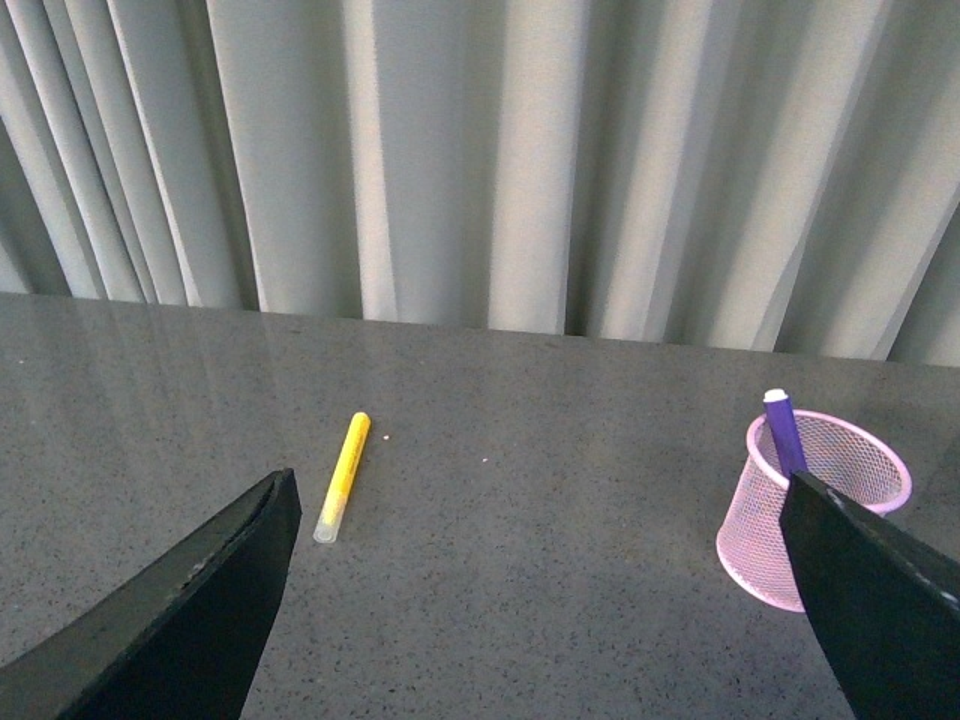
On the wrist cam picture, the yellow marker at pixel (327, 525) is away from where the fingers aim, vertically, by 23.0 centimetres down.
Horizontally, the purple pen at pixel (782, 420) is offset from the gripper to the right.
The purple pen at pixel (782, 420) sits 37.2 centimetres from the camera.
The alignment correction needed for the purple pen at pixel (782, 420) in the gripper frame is 18.0 centimetres to the right and 14.4 centimetres down.
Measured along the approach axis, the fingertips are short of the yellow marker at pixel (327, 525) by 22.5 centimetres.
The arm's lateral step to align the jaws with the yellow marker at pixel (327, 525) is 11.4 centimetres to the left.
